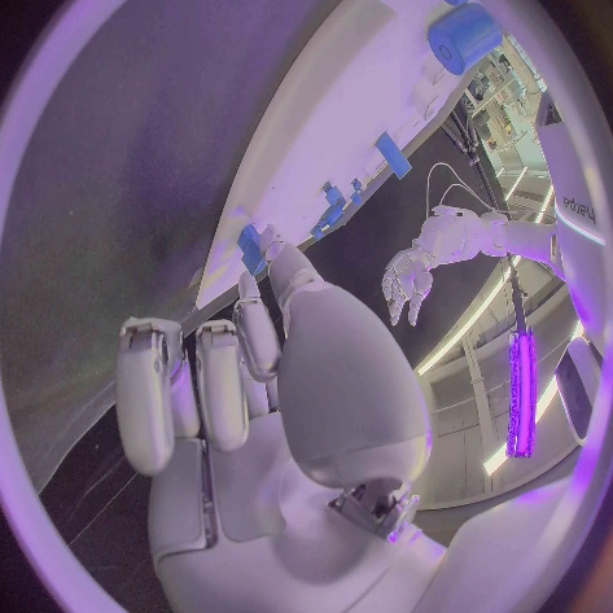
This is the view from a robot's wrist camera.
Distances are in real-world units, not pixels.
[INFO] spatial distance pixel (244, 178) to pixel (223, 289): 0.14 meters.
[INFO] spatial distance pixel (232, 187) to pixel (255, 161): 0.02 meters.
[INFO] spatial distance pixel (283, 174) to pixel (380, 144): 0.11 meters.
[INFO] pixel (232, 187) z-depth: 0.08 meters.
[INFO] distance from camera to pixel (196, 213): 0.07 meters.
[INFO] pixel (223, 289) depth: 0.19 meters.
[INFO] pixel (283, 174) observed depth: 0.08 meters.
